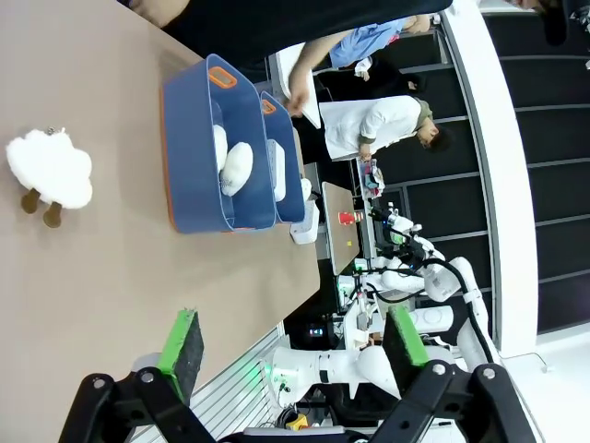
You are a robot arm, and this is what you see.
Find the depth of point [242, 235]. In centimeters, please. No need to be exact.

69 centimeters

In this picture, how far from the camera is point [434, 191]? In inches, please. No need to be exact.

174 inches

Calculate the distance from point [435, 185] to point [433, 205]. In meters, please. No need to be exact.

0.29 meters

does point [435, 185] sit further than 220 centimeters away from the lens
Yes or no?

yes

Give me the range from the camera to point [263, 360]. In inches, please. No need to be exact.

38 inches

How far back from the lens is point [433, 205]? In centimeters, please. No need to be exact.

442 centimeters

